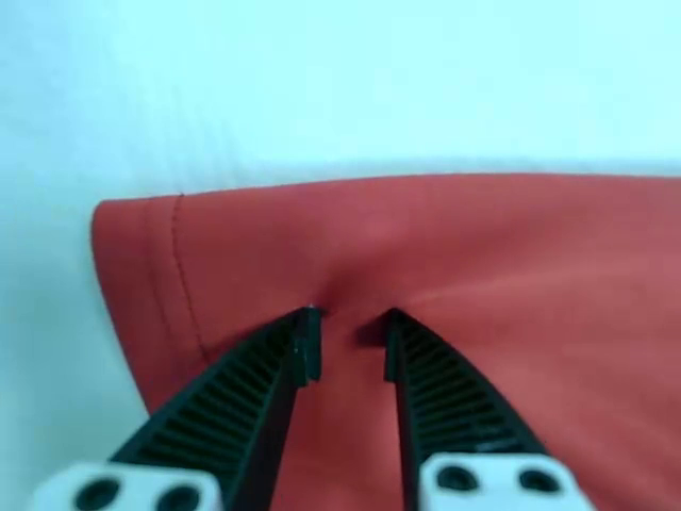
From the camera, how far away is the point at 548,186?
0.419 ft

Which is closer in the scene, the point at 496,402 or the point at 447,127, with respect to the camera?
the point at 496,402

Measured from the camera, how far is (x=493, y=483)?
74 millimetres

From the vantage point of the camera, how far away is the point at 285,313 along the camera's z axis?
0.130 metres

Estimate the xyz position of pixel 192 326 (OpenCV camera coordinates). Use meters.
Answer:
(-0.040, 0.019, 0.131)

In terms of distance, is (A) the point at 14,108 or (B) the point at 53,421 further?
(B) the point at 53,421

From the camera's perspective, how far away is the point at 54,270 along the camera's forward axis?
13.0 cm

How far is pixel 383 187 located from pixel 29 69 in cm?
9.0

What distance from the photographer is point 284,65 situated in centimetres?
12.0

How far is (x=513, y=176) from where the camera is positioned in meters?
0.129

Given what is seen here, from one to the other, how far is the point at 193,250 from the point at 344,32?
0.217 feet

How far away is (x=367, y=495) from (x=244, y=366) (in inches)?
3.19

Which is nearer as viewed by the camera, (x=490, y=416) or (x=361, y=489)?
(x=490, y=416)

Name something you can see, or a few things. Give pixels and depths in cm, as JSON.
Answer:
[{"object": "red cloth", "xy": [479, 244], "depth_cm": 12.8}]

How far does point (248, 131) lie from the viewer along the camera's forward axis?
124 millimetres

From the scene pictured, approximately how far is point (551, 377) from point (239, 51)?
131 mm

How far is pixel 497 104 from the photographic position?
0.128 metres

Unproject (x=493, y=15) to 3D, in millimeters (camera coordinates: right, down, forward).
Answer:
(38, -60, 121)
